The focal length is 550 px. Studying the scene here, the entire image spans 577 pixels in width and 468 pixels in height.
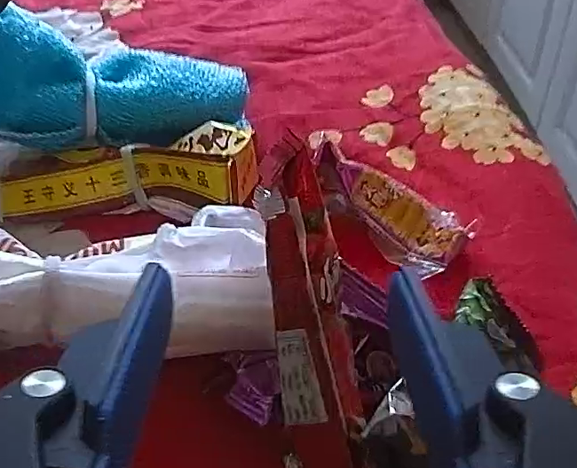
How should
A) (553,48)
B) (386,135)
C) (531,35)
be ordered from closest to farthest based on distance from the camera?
(386,135) < (553,48) < (531,35)

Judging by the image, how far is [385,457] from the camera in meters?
0.136

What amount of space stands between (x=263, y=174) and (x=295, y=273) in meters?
0.029

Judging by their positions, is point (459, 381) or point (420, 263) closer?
point (459, 381)

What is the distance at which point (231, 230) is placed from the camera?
16.8 centimetres

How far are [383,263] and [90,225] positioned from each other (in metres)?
0.128

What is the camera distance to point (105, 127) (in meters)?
0.236

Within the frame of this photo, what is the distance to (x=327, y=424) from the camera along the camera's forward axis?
138mm

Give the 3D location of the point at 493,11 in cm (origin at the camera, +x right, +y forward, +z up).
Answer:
(51.6, 120.4, 53.9)

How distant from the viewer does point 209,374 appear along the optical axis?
0.604 ft

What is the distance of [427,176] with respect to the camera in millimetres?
256

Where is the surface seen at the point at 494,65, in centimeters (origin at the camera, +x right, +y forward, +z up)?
(53.3, 128.1, 42.0)

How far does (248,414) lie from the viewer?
0.529ft

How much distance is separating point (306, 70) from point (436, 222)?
0.143 m

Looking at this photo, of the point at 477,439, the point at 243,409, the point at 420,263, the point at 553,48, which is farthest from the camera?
the point at 553,48

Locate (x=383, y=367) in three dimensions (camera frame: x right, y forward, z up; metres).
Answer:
(0.027, 0.151, -0.039)

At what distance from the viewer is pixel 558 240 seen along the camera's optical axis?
22.0cm

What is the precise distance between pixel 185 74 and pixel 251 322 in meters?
0.145

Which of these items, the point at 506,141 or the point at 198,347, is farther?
the point at 506,141

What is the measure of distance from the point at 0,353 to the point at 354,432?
131 mm

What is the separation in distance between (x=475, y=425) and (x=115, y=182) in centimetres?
19.1

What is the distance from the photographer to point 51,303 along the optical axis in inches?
6.83

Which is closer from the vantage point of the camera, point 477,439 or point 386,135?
point 477,439
